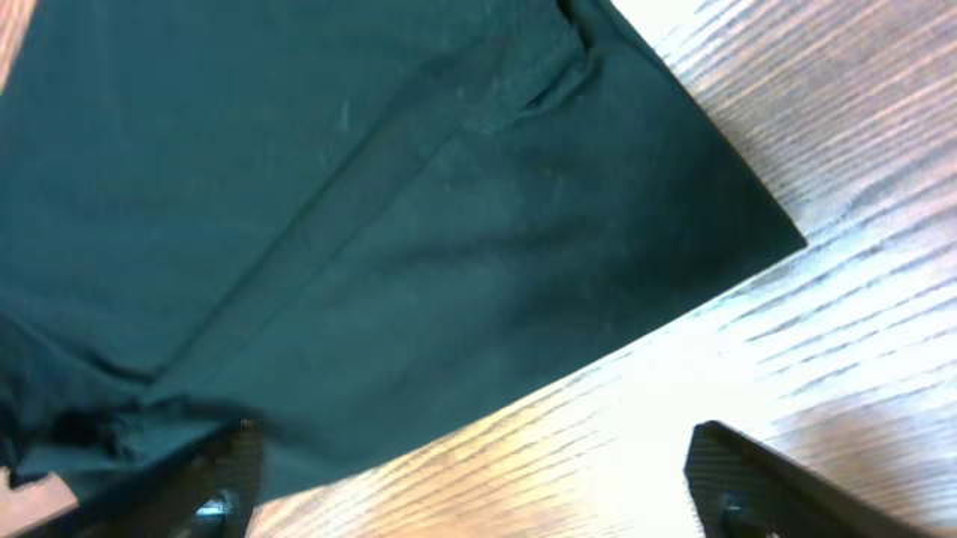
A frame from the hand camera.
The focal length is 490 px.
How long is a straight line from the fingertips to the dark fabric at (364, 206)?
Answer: 6.3 inches.
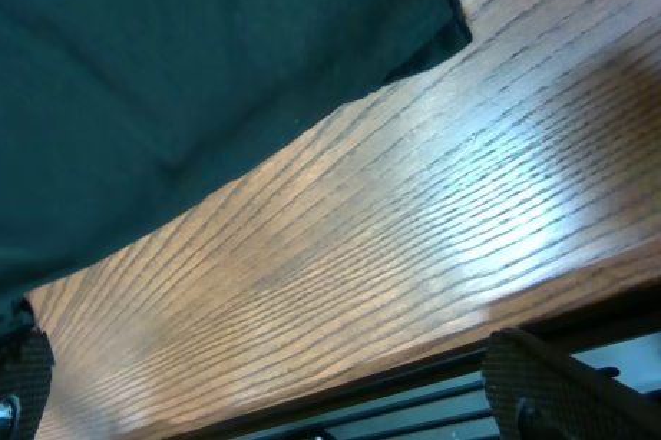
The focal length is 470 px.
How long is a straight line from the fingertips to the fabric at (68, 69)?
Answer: 8.3 inches.
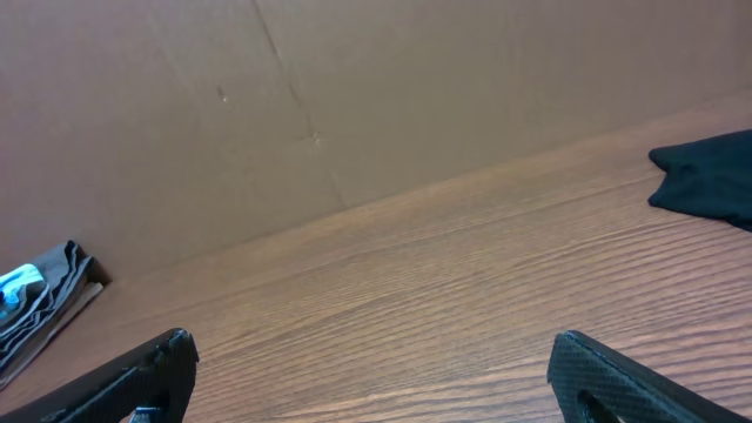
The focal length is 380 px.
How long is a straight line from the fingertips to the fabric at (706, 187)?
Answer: 17.5 inches.
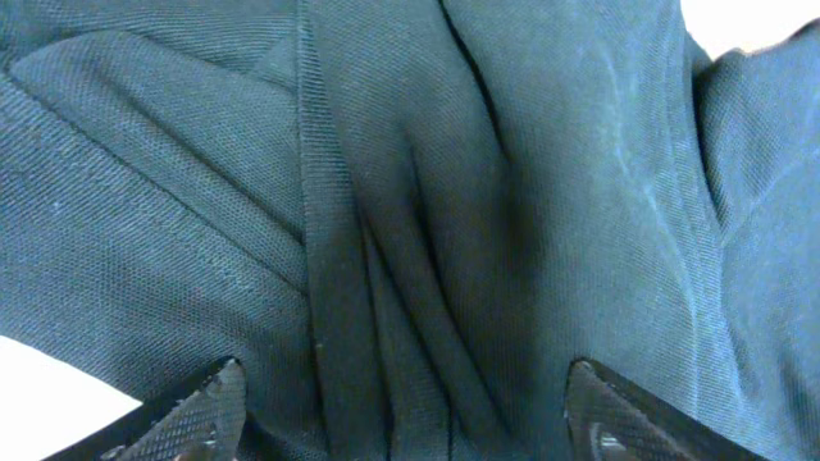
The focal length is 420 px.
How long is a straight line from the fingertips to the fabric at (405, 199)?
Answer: 1.8 inches.
